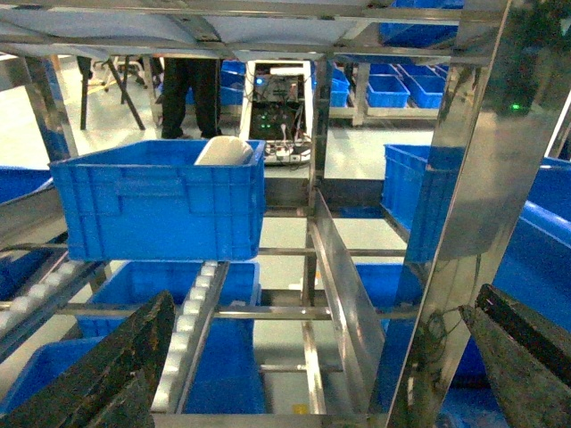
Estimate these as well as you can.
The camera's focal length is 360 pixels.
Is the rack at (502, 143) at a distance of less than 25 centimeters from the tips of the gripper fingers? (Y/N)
Y.
